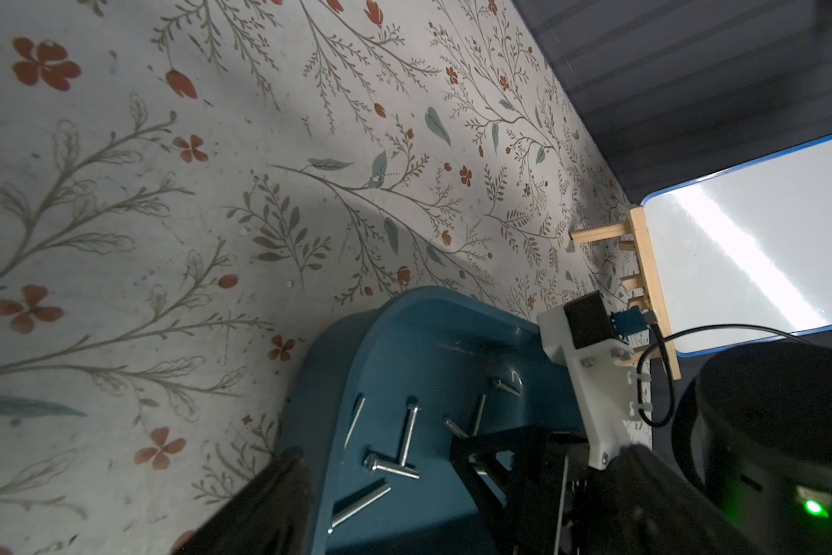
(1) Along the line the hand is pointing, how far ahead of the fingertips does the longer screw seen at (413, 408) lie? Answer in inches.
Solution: about 3.8 in
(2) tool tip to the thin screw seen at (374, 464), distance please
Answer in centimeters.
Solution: about 12.1 cm
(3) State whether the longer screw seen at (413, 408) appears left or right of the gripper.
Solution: left
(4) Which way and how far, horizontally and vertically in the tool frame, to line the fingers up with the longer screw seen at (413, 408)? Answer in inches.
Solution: 1.1 in to the left and 3.5 in down
